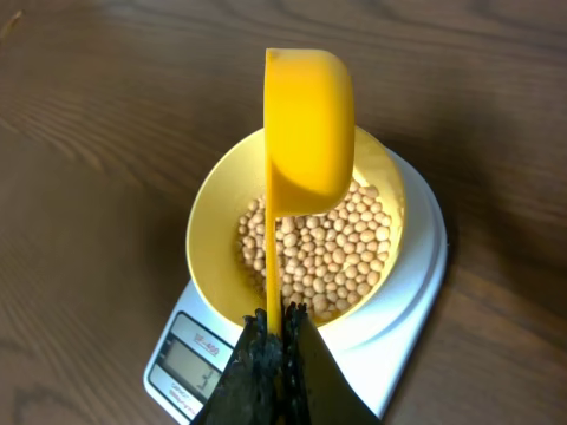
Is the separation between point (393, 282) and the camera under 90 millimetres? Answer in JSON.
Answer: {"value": false}
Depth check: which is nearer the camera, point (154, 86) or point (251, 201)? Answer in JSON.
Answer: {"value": "point (251, 201)"}
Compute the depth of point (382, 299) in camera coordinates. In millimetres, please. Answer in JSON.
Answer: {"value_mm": 205}
